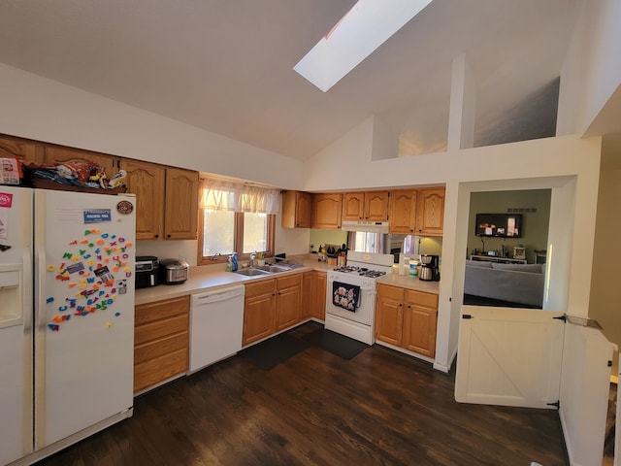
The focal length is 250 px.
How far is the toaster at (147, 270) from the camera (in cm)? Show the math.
Edge pixels: (147, 255), (147, 287)
Real size ≈ 29.4 cm
Size in pixels = 287 − 255 = 32 px
Depth = focal length × real size ÷ size in pixels = 250 × 29.4 ÷ 32 = 229.7 cm
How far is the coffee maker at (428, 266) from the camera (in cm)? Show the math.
Edge pixels: (428, 254), (428, 281)
Real size ≈ 33.7 cm
Size in pixels = 281 − 254 = 27 px
Depth = focal length × real size ÷ size in pixels = 250 × 33.7 ÷ 27 = 312.0 cm
